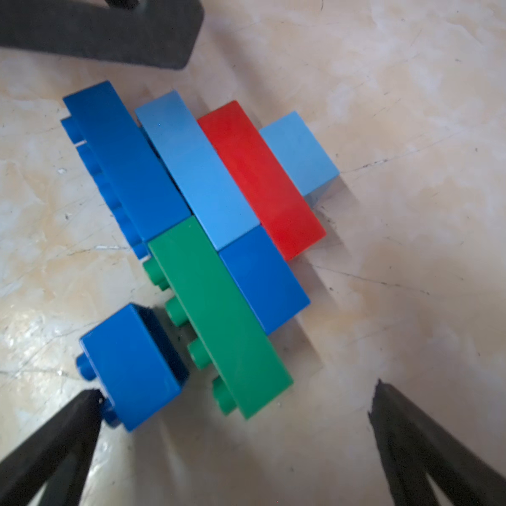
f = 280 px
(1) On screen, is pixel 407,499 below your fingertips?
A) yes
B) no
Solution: A)
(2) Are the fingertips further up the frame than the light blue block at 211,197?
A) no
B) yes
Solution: A)
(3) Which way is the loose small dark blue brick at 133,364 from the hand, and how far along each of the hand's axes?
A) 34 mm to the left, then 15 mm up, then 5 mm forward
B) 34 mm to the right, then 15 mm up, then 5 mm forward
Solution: A)
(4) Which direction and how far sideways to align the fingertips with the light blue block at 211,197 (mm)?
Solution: 9 mm to the left
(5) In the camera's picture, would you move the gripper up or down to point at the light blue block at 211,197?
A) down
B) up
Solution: B)
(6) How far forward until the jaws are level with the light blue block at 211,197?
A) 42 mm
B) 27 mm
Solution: A)
